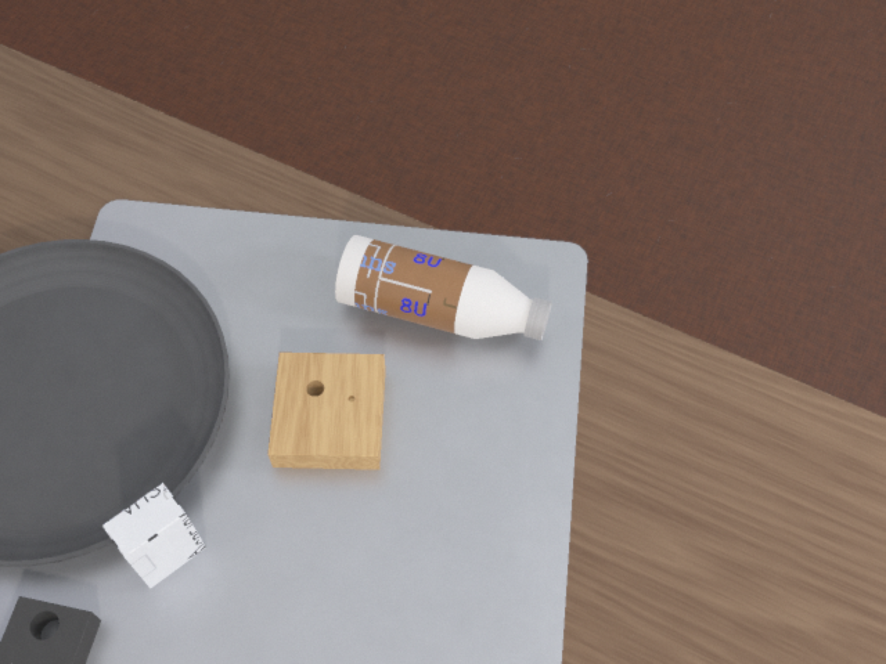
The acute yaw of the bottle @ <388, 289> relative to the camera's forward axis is 72 deg.
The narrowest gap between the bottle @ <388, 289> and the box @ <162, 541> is 193 millimeters.
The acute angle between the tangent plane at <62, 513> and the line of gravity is 90 deg.
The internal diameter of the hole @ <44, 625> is 19 millimeters.
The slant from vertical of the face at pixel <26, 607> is 90 deg.
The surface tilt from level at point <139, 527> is 0 deg.
